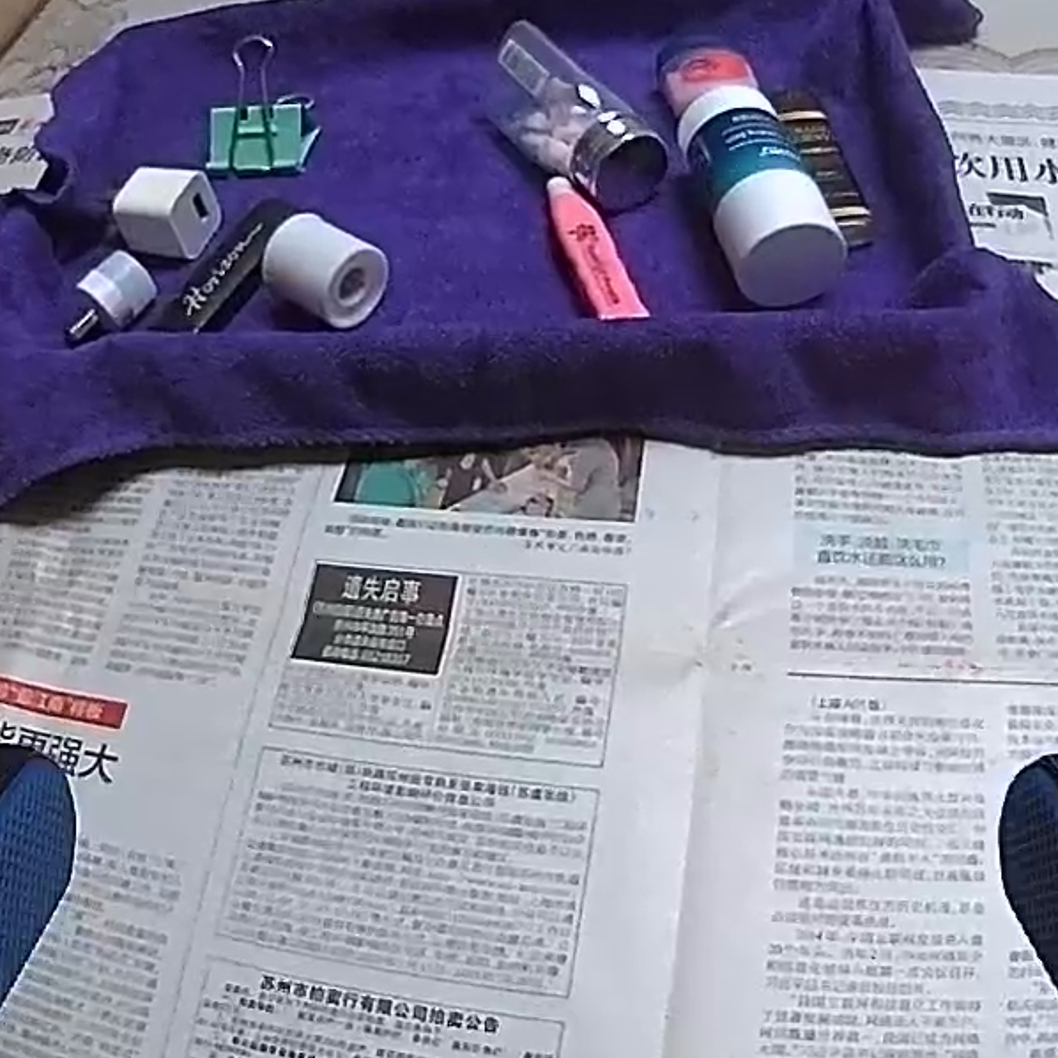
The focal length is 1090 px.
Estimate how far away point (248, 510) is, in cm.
31.2
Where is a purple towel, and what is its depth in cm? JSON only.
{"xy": [935, 344], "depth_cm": 27.9}
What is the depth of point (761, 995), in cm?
21.6
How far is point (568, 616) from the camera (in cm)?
28.1
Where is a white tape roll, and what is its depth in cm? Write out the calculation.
Position in the image: (315, 264)
Endpoints: (269, 240), (379, 300)
Apparent span = sqrt((379 - 269)**2 + (300 - 240)**2) = 125 px
Actual span ~ 4.1 cm
Depth = focal length * actual span / apparent span = 1090 * 4.1 / 125 = 35.8 cm
